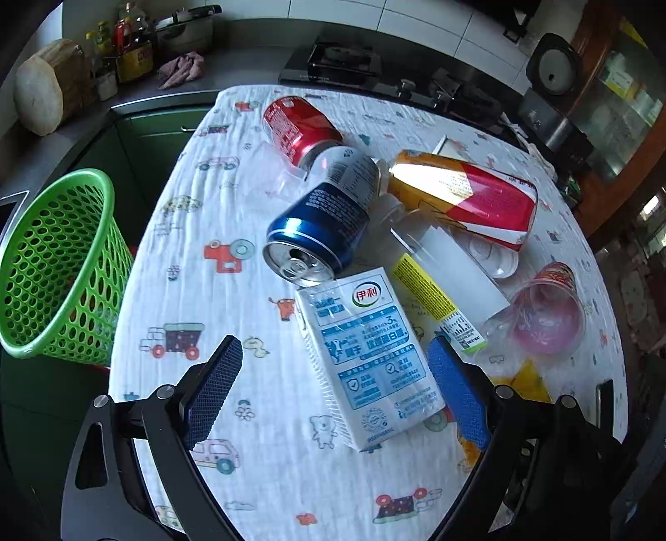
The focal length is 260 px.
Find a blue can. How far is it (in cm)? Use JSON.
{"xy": [313, 239], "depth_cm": 15.5}
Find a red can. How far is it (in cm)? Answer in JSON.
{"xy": [299, 130], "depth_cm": 21.9}
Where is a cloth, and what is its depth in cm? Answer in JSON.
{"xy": [276, 465], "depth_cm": 13.4}
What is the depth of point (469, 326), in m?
0.174
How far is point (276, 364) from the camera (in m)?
0.170
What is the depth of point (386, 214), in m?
0.209
